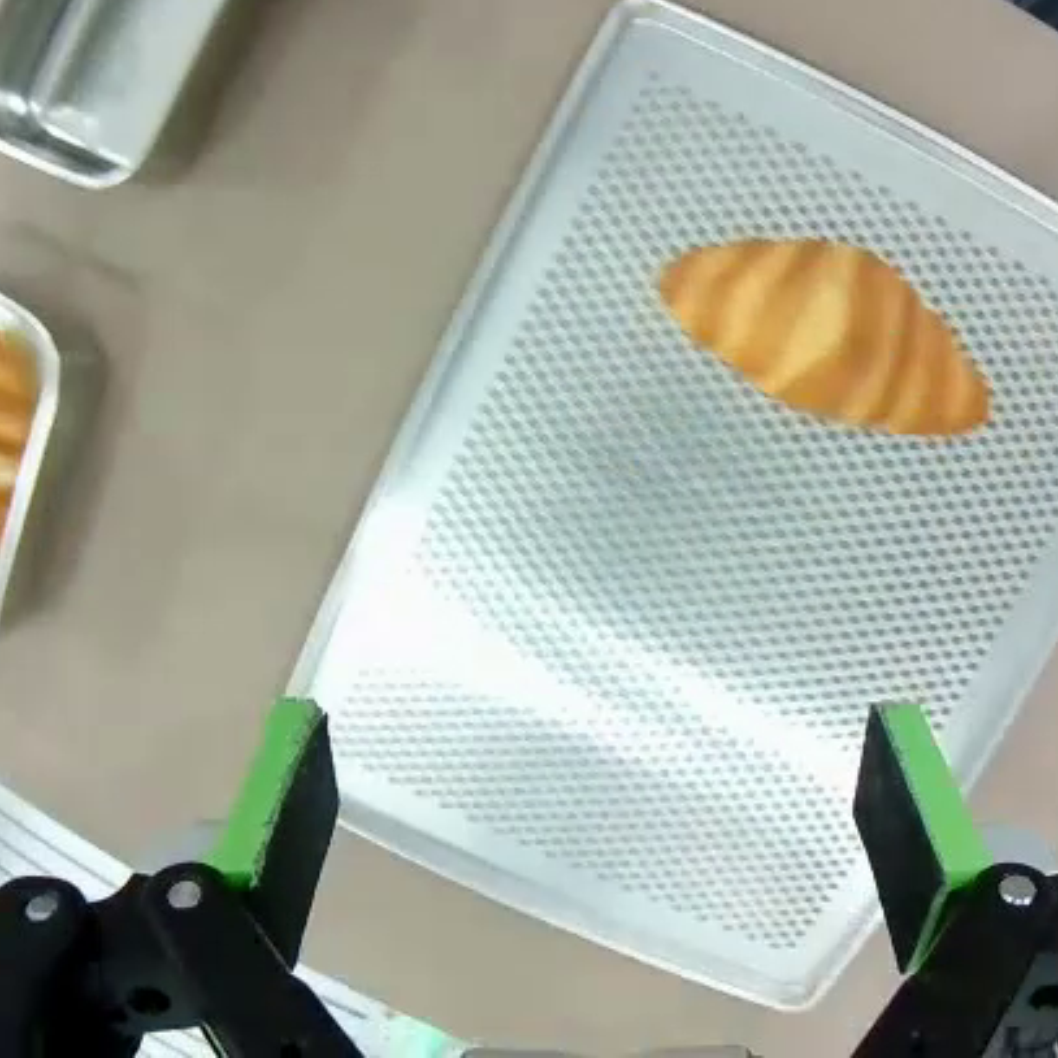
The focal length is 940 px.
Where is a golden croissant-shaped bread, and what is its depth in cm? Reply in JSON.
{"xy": [814, 318], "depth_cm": 34.7}
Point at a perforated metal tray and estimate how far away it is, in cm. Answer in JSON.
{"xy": [630, 596], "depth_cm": 41.4}
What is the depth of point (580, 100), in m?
0.39
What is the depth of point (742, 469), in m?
0.41
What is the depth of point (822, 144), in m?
0.39
